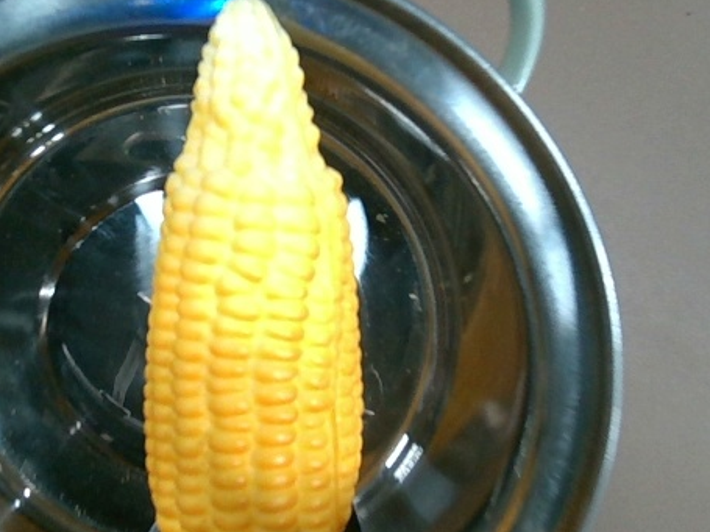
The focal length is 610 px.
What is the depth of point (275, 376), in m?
0.107
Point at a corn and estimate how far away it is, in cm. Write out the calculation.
Position in the image: (255, 390)
Edge pixels: (149, 329), (358, 329)
Apparent size = 358 - 149 = 209 px
True size: about 4.0 cm
Distance = focal length * true size / apparent size = 610 * 4.0 / 209 = 11.7 cm
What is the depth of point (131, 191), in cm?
24.6
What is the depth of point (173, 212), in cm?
10.9
